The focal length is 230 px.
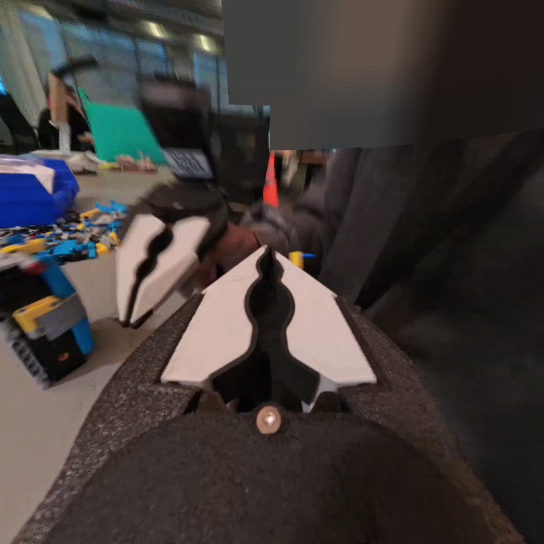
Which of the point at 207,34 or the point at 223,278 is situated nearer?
the point at 223,278

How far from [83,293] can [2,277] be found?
167 mm

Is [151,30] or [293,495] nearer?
[293,495]

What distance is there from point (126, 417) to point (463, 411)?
0.235 m

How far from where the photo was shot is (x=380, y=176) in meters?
0.223

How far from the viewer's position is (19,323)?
0.539ft

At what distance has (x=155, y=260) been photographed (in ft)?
0.614

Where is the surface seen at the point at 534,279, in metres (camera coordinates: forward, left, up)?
(0.135, -0.155, -0.004)

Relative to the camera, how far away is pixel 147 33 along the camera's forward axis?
14.954 feet

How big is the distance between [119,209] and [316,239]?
0.507 metres

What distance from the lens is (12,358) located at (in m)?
0.215

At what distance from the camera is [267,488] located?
4.2 cm

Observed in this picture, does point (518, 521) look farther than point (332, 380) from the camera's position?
Yes

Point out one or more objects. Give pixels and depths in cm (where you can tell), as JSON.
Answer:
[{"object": "orange cone", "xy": [270, 182]}, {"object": "blue bin", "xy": [32, 191], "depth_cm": 42.6}]

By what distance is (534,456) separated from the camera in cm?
12.9

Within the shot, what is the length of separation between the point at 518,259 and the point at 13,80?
305.37 inches

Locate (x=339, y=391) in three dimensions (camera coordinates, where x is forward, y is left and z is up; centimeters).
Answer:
(6.2, -1.8, -3.2)

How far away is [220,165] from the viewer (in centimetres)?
144.6
